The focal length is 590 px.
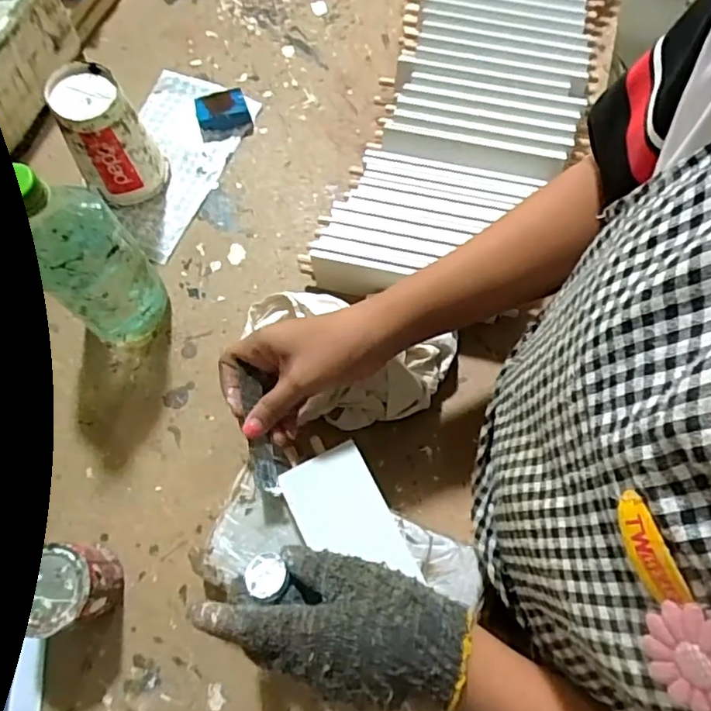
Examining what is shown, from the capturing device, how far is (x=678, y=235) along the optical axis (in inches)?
8.92

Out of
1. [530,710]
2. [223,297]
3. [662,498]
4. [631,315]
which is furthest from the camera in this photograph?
[223,297]

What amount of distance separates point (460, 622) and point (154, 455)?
1.029ft

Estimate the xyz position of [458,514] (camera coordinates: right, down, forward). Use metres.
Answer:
(0.089, 0.137, 0.504)

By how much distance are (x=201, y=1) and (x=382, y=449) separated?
0.632m

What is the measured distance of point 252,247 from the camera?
2.012 feet

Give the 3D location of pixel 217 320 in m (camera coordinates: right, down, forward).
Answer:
(-0.137, -0.035, 0.581)

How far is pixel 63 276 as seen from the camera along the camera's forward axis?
443 millimetres

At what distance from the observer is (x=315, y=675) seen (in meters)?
0.337

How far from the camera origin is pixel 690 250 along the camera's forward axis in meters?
0.211

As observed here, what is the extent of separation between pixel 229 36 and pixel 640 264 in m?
0.675

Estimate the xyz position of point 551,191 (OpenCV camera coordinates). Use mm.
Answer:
(138, -115, 412)

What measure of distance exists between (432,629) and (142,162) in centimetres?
50.5

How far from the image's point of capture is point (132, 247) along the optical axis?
0.491m

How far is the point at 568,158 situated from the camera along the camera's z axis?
577 millimetres

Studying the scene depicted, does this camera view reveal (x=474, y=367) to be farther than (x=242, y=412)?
Yes

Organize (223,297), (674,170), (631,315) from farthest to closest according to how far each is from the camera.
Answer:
(223,297)
(674,170)
(631,315)

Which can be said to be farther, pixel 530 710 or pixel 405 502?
pixel 405 502

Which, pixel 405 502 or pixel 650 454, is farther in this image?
pixel 405 502

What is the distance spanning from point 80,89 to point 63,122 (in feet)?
0.122

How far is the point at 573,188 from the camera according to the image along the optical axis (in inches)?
15.96

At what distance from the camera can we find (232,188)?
645mm

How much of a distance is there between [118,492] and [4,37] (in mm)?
478
